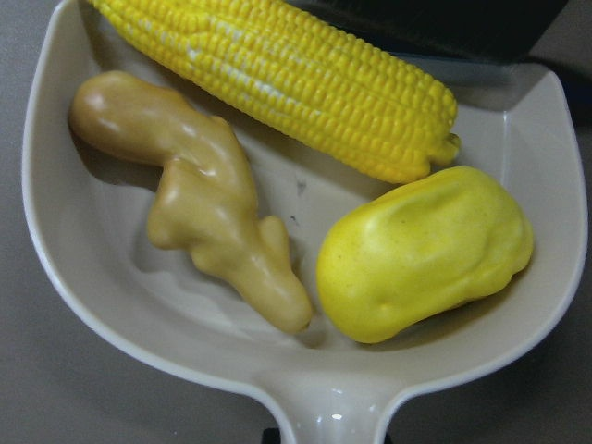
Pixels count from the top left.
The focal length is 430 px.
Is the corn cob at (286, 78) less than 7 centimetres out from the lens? No.
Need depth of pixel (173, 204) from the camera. 16.5 centimetres.
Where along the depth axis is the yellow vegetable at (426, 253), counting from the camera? 15.8 centimetres.
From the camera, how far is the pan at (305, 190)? 21.0 centimetres.
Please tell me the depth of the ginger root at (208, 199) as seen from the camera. 16.8 centimetres.
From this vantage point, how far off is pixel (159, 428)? 19.3 centimetres.
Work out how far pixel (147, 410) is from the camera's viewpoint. 19.3 centimetres.
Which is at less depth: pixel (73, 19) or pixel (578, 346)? Pixel (73, 19).
